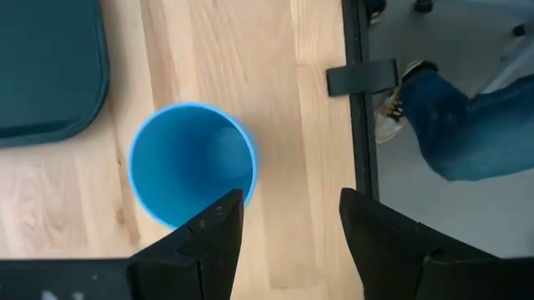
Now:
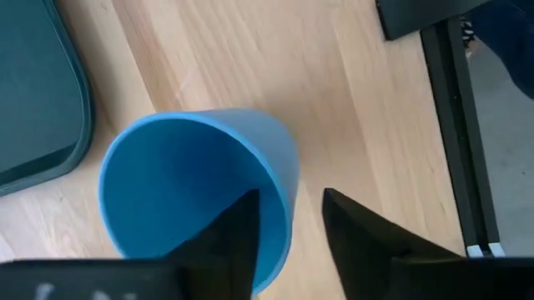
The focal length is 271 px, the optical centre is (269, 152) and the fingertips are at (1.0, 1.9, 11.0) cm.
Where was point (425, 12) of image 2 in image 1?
[353, 83]
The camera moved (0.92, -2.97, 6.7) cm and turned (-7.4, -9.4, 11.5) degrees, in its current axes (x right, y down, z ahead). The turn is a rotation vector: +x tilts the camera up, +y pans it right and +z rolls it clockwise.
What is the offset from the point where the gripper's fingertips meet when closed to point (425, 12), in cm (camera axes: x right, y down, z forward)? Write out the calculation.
Match in image 1: (353, 83)
Lens distortion: small
Corrected for the turn = (353, 83) rotated by (7.4, 9.4, -11.5) degrees = (389, 16)
Disparity in x = 389 − 425 = -36 px
Pixels from centre = 389 − 269 = 120 px
Depth = (focal length × move right − pixels from centre × move ahead) / disparity = (271 × 0.92 − 120 × 6.7) / (-36) = (249.32 − 804) / (-36) = -554.68 / (-36) = 15.4 cm
Right of the camera ≈ 9.0 cm
Down from the camera ≈ -8.1 cm
From the fingertips = (right, down, depth) − fingertips = (9.0, -8.1, 15.4) − (1.0, 1.9, 11.0) = (8.0, -10.0, 4.4) cm
Between the fingers? no
